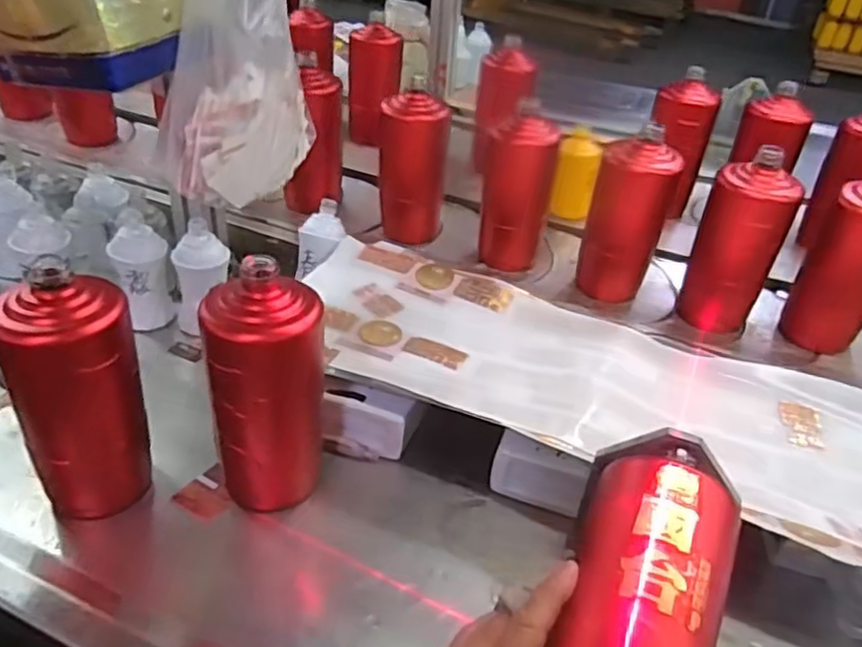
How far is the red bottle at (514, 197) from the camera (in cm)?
79.1
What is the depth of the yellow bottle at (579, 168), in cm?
90.6
